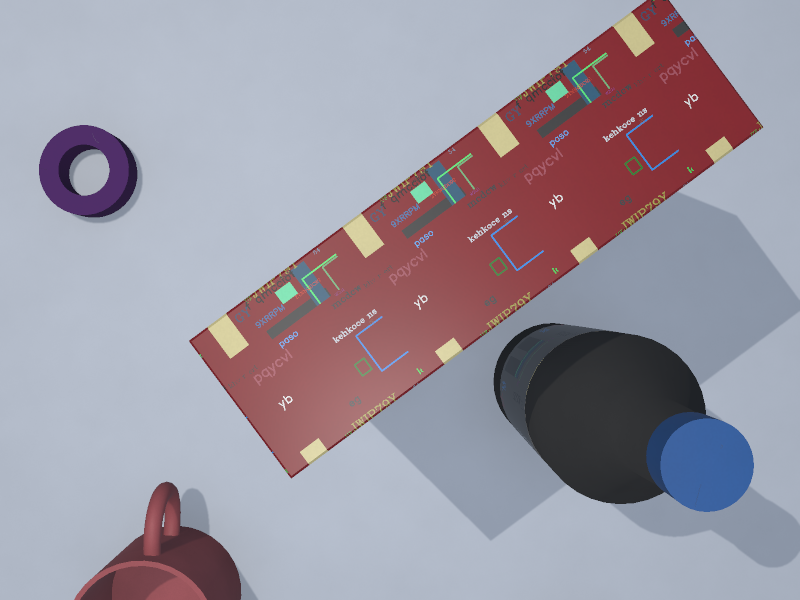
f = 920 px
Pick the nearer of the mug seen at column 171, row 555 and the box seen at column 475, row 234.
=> the box
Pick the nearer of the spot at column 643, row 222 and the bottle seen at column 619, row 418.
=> the bottle seen at column 619, row 418
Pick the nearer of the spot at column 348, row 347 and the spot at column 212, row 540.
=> the spot at column 348, row 347
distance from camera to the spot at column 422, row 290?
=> 31.5 centimetres
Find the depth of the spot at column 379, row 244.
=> 31.5 centimetres
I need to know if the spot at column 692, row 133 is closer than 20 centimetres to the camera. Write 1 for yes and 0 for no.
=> 0
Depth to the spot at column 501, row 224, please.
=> 31.5 centimetres
